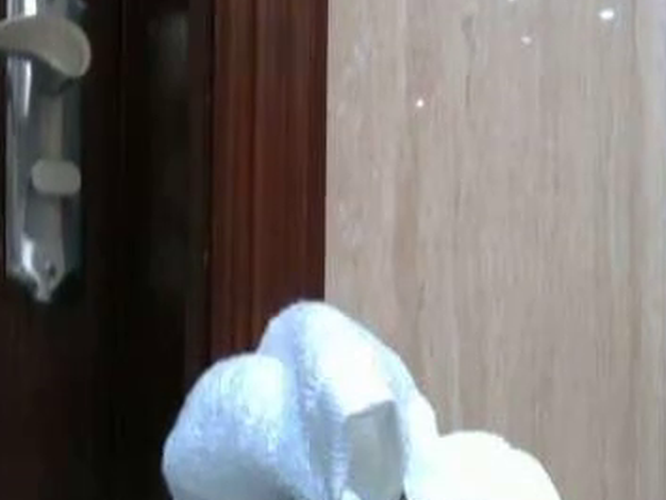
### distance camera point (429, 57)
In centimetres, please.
Roughly 45.2 cm.

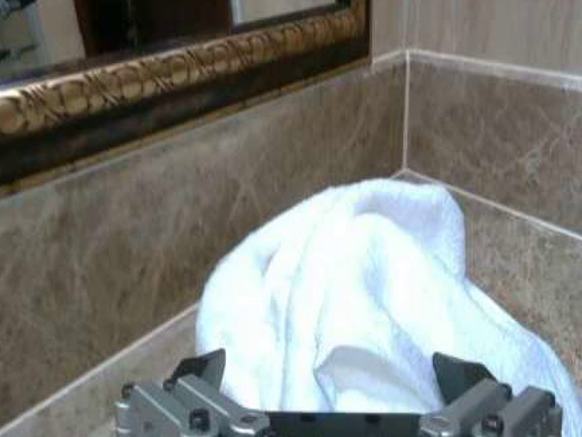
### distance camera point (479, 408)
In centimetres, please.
Roughly 12.8 cm.

